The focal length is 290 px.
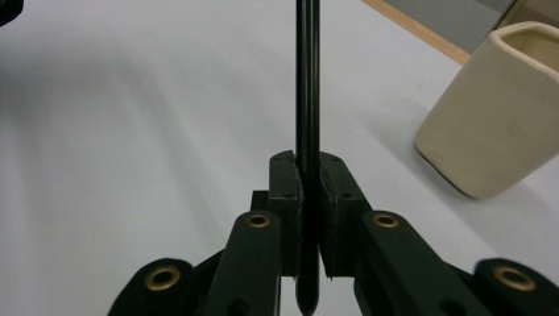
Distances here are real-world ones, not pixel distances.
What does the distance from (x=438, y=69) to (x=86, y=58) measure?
15.82 inches

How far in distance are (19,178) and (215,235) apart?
0.447 feet

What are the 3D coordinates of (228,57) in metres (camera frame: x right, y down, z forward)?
(-0.055, -0.110, 0.313)

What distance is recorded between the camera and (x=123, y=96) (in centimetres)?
25.1

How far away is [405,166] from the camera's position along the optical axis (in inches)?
9.73

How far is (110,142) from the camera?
0.217 meters

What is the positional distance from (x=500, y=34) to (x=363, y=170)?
0.423 ft

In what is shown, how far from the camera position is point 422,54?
0.384 m

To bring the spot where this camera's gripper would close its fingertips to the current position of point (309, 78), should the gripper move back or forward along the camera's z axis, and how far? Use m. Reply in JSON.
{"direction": "back", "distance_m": 0.038}

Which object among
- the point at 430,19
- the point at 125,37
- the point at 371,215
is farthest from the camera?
the point at 430,19

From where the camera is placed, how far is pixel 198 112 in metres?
0.253

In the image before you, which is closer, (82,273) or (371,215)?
(371,215)

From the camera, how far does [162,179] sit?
20.4 centimetres

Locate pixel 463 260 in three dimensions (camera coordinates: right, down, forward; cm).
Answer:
(12.8, 7.1, 19.7)

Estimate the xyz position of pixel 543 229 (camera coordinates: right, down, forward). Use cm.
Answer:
(20.9, 5.7, 22.5)

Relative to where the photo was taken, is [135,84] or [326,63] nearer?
[135,84]

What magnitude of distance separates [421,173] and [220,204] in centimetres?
17.0

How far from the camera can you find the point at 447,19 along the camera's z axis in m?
1.277

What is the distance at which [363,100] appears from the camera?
29.8 cm

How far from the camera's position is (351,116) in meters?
0.280

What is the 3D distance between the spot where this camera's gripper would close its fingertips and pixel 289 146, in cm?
13.0

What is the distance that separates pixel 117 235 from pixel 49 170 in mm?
74

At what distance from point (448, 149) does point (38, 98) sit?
0.337m

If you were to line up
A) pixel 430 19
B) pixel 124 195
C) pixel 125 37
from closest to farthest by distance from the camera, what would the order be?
pixel 124 195
pixel 125 37
pixel 430 19

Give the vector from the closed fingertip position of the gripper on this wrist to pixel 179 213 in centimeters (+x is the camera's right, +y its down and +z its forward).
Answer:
(-7.4, 3.1, 7.7)

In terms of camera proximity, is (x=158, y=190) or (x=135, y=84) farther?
(x=135, y=84)

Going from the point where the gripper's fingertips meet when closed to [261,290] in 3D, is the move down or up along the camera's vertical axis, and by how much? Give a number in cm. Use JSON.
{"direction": "down", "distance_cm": 1.6}
